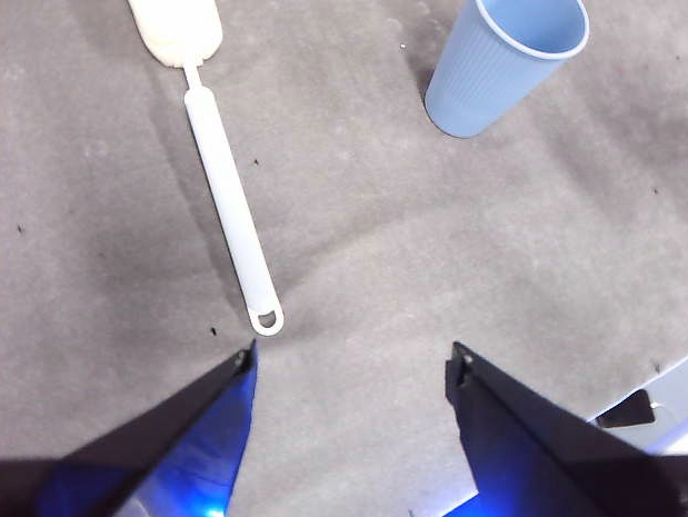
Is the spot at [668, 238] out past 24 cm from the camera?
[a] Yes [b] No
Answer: [a]
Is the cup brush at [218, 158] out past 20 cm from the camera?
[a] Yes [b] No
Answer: [a]
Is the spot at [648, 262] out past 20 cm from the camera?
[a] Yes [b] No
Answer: [a]
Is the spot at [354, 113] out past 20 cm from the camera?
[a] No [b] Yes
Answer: [b]
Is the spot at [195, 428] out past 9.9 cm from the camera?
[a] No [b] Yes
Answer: [a]
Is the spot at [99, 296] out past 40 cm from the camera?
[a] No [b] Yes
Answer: [a]
